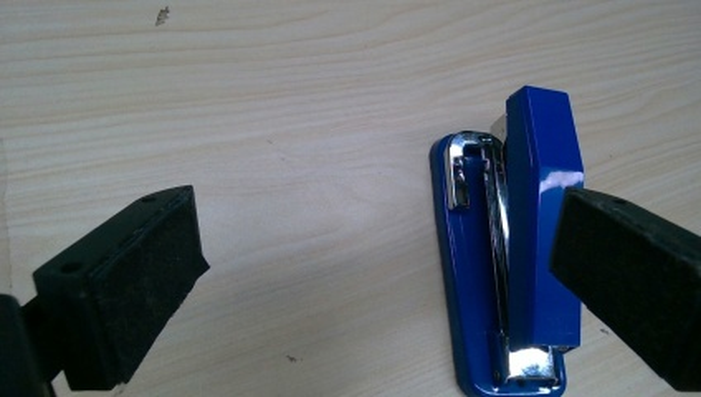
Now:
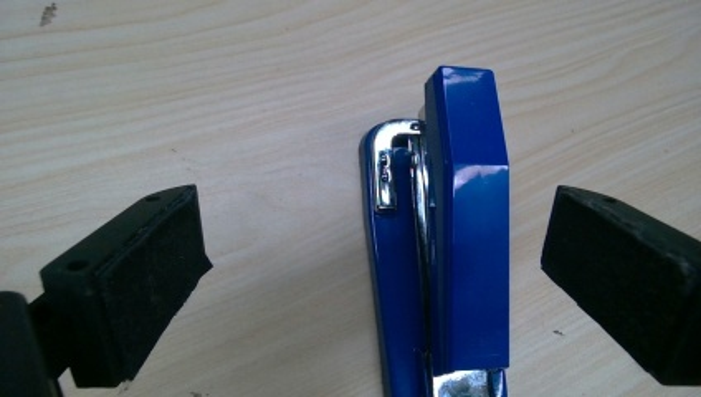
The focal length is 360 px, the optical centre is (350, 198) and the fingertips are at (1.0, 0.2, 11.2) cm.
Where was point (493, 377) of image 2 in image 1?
[558, 359]
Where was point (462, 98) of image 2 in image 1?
[544, 113]
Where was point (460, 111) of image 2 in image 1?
[543, 123]
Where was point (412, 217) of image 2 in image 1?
[486, 215]
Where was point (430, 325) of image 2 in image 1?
[507, 307]
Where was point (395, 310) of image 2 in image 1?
[469, 296]
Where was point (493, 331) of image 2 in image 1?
[568, 313]
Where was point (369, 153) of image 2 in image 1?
[442, 158]
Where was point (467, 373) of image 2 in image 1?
[537, 352]
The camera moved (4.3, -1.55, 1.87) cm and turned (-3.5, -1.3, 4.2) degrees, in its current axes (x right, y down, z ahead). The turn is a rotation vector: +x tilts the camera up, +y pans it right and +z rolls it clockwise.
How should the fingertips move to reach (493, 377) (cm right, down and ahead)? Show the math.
In image 1: (558, 359)
Lens distortion: small
Without the rotation = (558, 359) rotated by (3.5, 1.3, -4.2) degrees = (574, 320)
Parallax in x = 574 - 493 = 81 px
Pixels from centre = 574 - 350 = 224 px
Depth = (focal length × move right - pixels from centre × move ahead) / parallax = (360 × 4.3 - 224 × 1.87) / 81 = (1548 - 418.88) / 81 = 1129.12 / 81 = 13.9 cm
Right of the camera = (x - centre x) × depth / focal length = (493 - 350) × 13.9 / 360 = 5.5 cm
Down from the camera = (y - centre y) × depth / focal length = (377 - 198) × 13.9 / 360 = 6.9 cm
Offset = (right, down, depth) - fingertips = (5.5, 6.9, 13.9) - (1.0, 0.2, 11.2) = (4.5, 6.7, 2.7) cm
Between the fingers? no
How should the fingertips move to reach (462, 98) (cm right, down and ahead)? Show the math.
In image 1: (544, 113)
Lens distortion: small
Without the rotation = (544, 113) rotated by (3.5, 1.3, -4.2) degrees = (550, 73)
Parallax in x = 550 - 462 = 88 px
Pixels from centre = 550 - 350 = 200 px
Depth = (focal length × move right - pixels from centre × move ahead) / parallax = (360 × 4.3 - 200 × 1.87) / 88 = (1548 - 374) / 88 = 1174 / 88 = 13.3 cm
Right of the camera = (x - centre x) × depth / focal length = (462 - 350) × 13.3 / 360 = 4.1 cm
Down from the camera = (y - centre y) × depth / focal length = (98 - 198) × 13.3 / 360 = -3.7 cm
Offset = (right, down, depth) - fingertips = (4.1, -3.7, 13.3) - (1.0, 0.2, 11.2) = (3.1, -3.9, 2.1) cm
Between the fingers? no
